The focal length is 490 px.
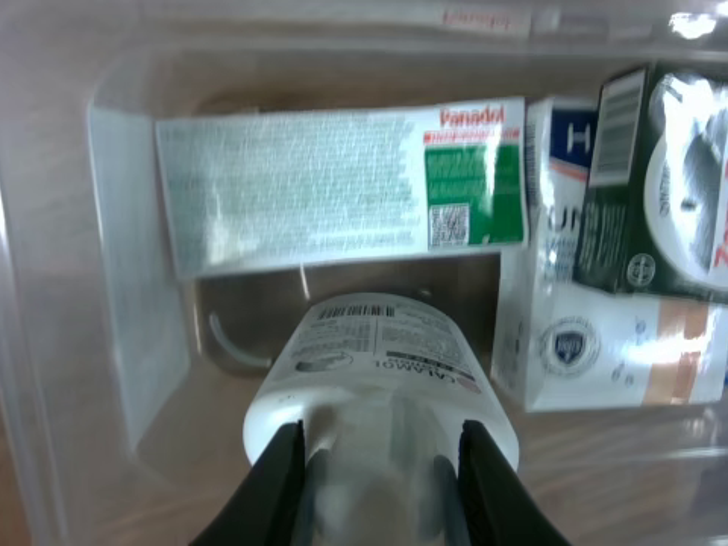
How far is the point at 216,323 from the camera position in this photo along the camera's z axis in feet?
0.65

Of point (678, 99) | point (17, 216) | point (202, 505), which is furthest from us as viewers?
point (202, 505)

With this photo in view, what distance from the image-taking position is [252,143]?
0.15m

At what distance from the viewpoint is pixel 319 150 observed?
0.16m

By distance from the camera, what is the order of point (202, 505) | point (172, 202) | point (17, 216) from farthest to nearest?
point (202, 505)
point (17, 216)
point (172, 202)

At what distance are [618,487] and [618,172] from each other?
178mm

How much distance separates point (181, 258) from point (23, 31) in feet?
0.31

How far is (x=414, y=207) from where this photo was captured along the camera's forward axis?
0.526ft

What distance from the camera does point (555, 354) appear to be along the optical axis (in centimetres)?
16.6

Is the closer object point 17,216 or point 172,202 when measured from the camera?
point 172,202

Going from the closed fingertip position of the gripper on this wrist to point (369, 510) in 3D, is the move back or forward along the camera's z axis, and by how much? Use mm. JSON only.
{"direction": "back", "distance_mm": 18}

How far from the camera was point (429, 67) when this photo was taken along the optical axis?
184 mm

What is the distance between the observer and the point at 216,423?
20.9 centimetres

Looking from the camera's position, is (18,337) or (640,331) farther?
(18,337)

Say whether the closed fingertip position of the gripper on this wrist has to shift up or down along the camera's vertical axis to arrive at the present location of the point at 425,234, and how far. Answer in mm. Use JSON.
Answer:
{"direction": "up", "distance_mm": 47}

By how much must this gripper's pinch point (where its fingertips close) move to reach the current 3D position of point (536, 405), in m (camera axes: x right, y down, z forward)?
(0.058, 0.013, 0.077)

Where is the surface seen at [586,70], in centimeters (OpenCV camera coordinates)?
(8.8, -8.0, 19.0)

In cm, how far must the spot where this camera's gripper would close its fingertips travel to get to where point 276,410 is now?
2.2

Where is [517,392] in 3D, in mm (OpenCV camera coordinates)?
(56, 43, 176)

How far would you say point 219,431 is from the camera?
8.28 inches

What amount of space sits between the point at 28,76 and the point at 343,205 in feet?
0.39

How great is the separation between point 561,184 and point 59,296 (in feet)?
0.61

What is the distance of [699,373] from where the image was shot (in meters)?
0.17

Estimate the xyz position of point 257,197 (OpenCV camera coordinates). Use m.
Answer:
(-0.034, -0.024, 0.158)

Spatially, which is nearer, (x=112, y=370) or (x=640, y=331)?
(x=640, y=331)

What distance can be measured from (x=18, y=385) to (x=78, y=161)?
0.09 meters
